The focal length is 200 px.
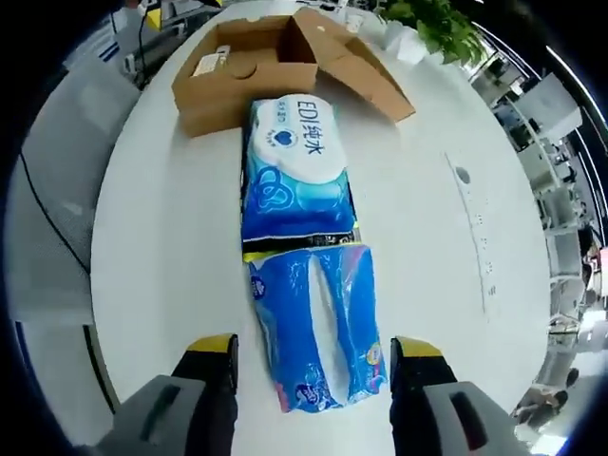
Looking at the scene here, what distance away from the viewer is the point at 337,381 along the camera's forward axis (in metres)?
0.11

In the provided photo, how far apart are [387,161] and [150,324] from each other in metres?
0.34

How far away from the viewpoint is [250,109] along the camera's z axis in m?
0.17

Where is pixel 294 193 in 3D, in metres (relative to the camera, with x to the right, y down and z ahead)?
(-0.014, -0.037, 0.140)

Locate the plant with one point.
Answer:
(432,24)

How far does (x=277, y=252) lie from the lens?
180 mm

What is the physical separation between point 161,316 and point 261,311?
11.9 centimetres

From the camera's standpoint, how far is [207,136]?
0.20 meters

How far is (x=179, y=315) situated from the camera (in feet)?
0.51

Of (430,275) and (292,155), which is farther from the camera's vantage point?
(430,275)

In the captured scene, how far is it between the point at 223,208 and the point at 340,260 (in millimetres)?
129

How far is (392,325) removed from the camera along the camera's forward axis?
193 millimetres

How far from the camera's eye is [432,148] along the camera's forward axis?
26.7cm

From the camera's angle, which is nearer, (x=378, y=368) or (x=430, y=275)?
(x=378, y=368)

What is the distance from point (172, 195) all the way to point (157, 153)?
0.266 feet

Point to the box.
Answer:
(247,76)

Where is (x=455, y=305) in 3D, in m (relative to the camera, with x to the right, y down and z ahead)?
(0.192, 0.082, 0.214)

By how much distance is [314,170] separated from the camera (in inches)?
5.36

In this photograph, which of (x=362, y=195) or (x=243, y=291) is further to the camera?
(x=362, y=195)
